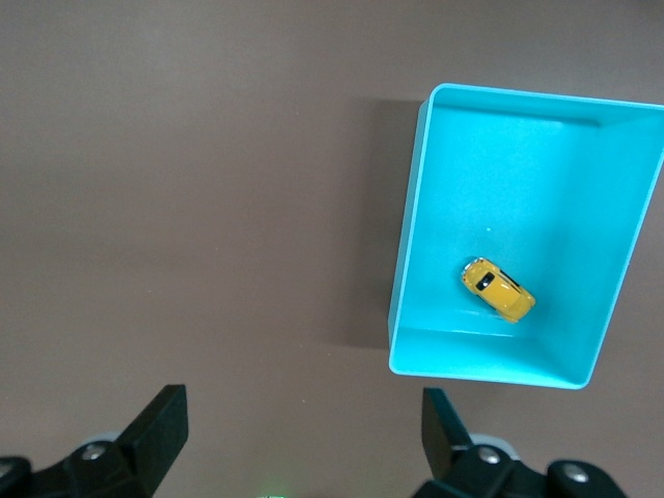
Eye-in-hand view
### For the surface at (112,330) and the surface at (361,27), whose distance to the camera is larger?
the surface at (112,330)

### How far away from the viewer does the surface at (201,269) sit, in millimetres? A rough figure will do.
541 mm

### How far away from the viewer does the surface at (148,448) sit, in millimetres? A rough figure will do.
119 mm

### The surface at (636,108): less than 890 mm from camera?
yes

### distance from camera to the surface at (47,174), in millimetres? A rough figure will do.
507 mm

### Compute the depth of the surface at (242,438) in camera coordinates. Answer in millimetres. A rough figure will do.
620 mm

